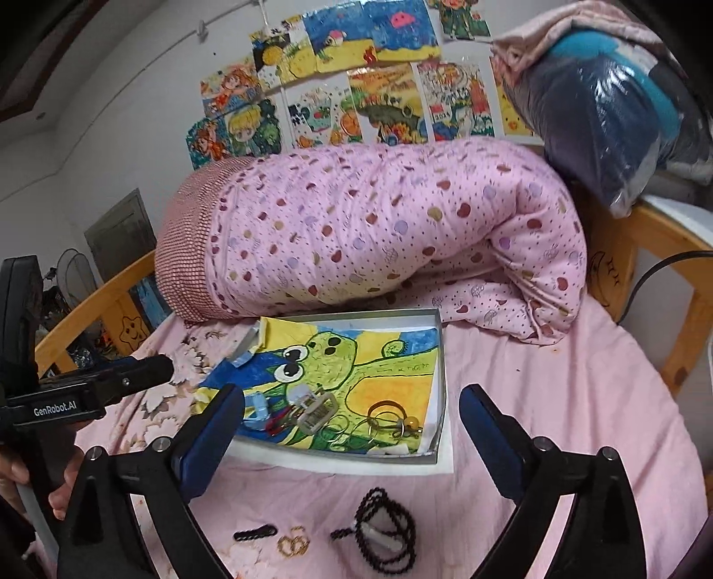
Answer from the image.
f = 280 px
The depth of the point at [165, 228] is 23 inches.
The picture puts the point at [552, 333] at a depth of 13 inches.
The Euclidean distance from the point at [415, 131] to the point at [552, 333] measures 37 inches.
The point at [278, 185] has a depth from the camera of 20 inches.
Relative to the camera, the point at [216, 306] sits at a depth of 22 inches.
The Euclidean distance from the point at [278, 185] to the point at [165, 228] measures 15 inches.
